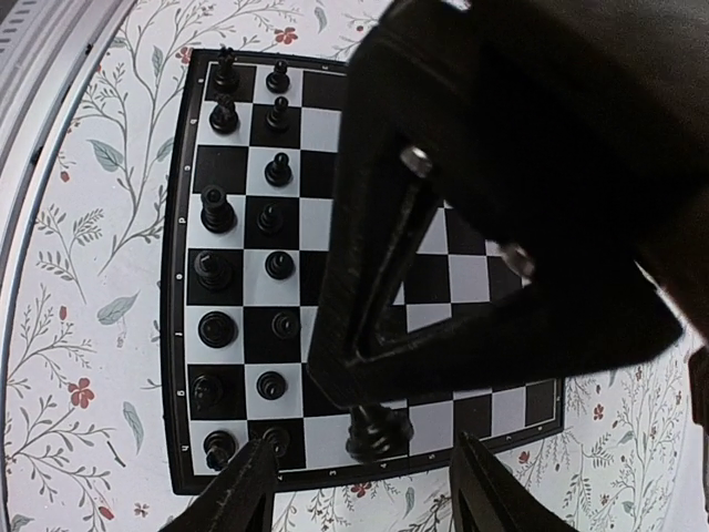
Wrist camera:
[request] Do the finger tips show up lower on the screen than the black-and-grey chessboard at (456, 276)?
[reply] yes
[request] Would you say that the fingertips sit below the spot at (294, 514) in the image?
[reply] no
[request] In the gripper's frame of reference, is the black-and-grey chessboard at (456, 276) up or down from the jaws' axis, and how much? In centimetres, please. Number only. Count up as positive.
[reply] -2.3
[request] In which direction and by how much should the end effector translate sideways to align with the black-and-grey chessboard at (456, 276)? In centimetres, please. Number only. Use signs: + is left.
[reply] -6.5
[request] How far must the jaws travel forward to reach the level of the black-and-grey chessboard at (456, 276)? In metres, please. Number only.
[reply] 0.151
